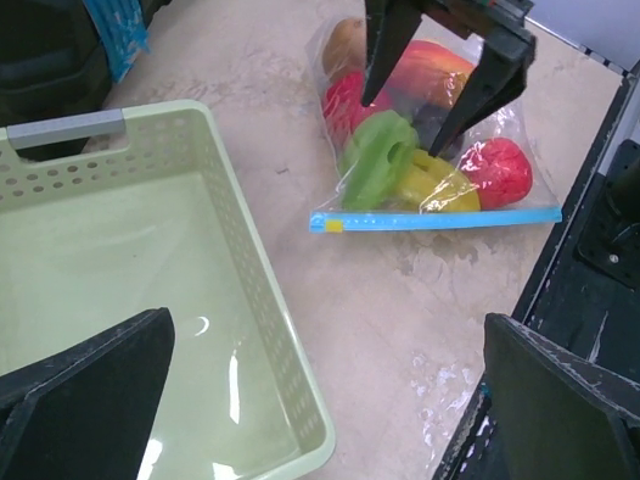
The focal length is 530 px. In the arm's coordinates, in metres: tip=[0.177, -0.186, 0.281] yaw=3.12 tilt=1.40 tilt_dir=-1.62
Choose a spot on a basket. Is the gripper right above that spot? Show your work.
Basket: pixel (74, 240)
Spot straight below the gripper: (274, 470)
Gap right in the picture: about -0.177 m
Gap up in the picture: about 0.167 m
Picture right, in the arm's axes = (cos(yaw), sin(yaw)) = (cos(3.12), sin(3.12)) = (-1.000, 0.022)
Picture up, in the arm's axes = (-sin(yaw), cos(yaw)) = (-0.022, -1.000)
Move = gap right * picture right + gap up * picture up = -0.177 * (-1.000, 0.022) + 0.167 * (-0.022, -1.000) = (0.173, -0.171) m
Target = tip + move = (0.177, -0.186) + (0.173, -0.171) = (0.350, -0.357) m
Length of the move = sqrt(0.173^2 + (-0.171)^2) = 0.243 m
Lined up (within 0.02 m)? 0.243 >= 0.02, so no
